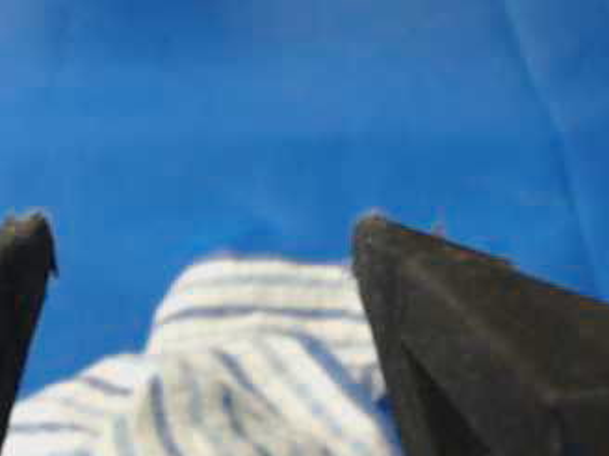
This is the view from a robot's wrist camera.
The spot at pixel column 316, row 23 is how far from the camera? approximately 61.2cm
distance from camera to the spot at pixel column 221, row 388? approximately 39.7cm
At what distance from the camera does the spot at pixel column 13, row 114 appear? approximately 55.6cm
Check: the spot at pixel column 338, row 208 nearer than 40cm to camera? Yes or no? no
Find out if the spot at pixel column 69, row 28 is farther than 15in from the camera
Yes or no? yes
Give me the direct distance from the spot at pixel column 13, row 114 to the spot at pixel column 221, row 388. approximately 22.0cm
